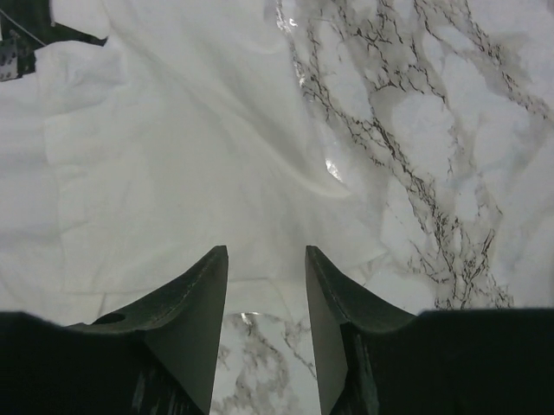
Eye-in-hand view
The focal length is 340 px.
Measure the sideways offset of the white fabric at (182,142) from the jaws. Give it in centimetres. 6.4 centimetres left
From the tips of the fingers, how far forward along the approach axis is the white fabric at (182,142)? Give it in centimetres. 11.7 centimetres
